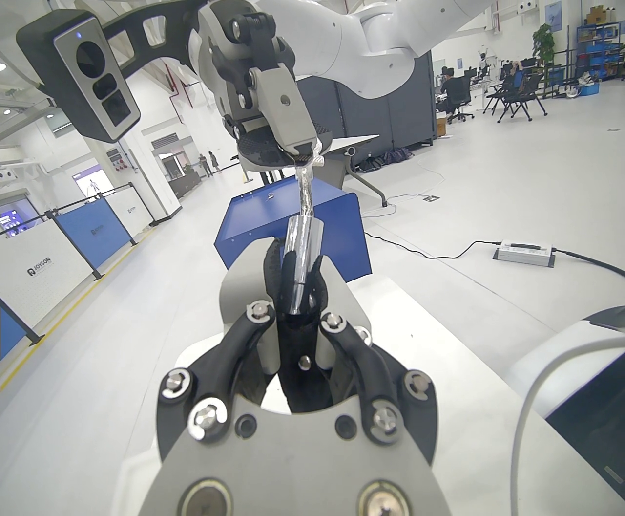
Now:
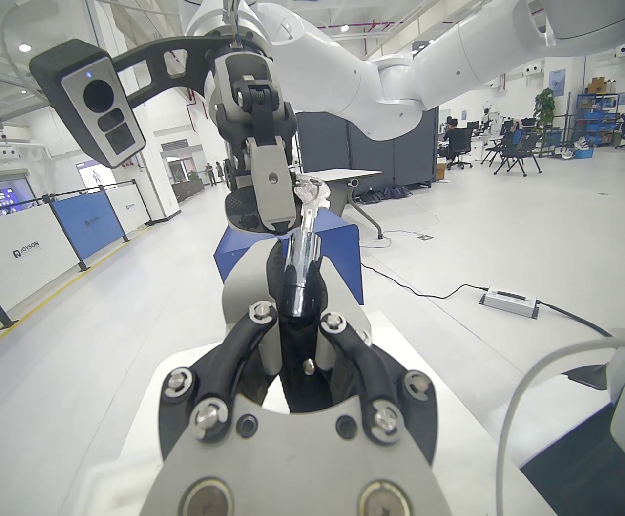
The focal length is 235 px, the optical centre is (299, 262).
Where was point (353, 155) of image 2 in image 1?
[347, 123]
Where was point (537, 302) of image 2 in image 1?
[553, 250]
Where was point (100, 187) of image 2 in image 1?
[100, 195]
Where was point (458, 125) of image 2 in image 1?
[454, 74]
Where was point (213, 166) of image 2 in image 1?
[206, 156]
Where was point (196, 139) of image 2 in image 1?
[185, 131]
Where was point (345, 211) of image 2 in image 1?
[345, 183]
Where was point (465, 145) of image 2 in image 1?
[464, 95]
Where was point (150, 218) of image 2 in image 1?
[153, 218]
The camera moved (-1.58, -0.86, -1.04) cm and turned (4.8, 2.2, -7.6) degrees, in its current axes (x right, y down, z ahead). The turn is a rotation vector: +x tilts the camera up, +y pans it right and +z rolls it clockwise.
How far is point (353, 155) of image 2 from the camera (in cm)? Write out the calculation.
In image 1: (347, 123)
Lens distortion: small
With the camera's turn undone = (347, 123) rotated by (-4.8, -2.2, 7.6) degrees = (352, 156)
Shift in x = 352 − 353 = -1 px, too small to triangulate
Depth by eye ≈ 402.2 cm
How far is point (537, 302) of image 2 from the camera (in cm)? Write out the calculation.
In image 1: (553, 250)
Lens distortion: too large to triangulate
Depth by eye ≈ 128.3 cm
